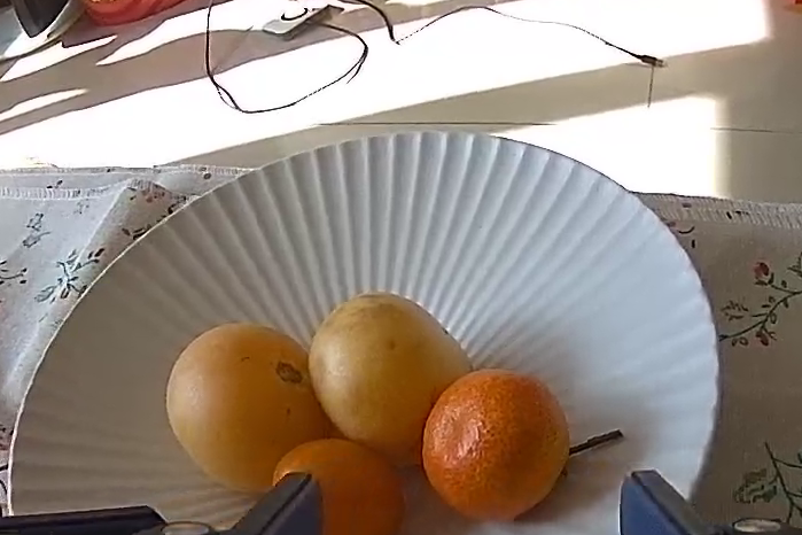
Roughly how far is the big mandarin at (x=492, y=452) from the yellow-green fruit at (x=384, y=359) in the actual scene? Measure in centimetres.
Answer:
4.1
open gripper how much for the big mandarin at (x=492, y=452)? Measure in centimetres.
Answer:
3.6
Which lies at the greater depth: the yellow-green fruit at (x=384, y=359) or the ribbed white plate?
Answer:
ribbed white plate
